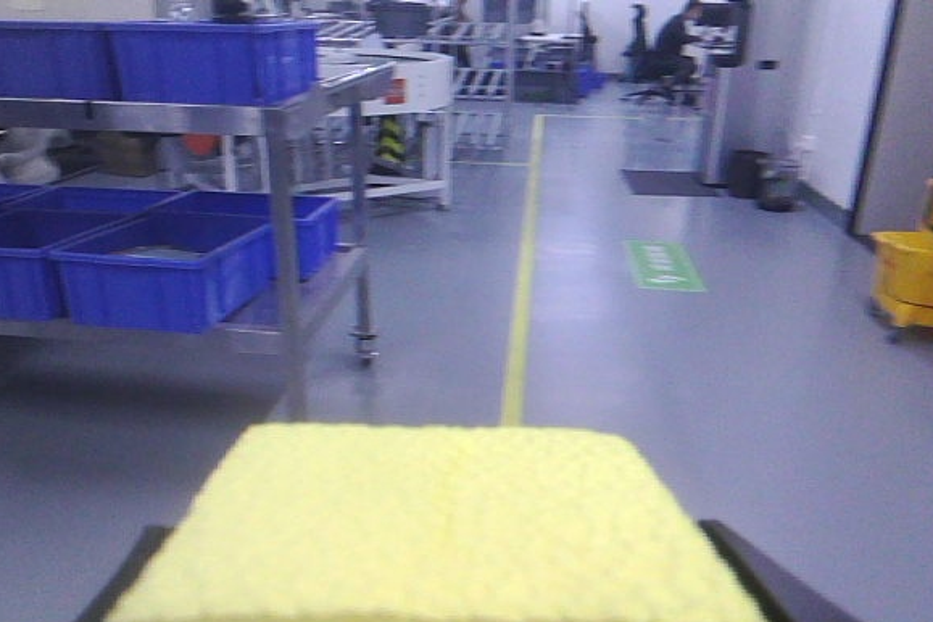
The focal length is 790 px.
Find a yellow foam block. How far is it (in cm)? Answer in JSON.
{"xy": [440, 582], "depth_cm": 7.4}
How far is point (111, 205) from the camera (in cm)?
232.3
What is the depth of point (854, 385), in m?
2.367
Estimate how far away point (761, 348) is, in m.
2.612
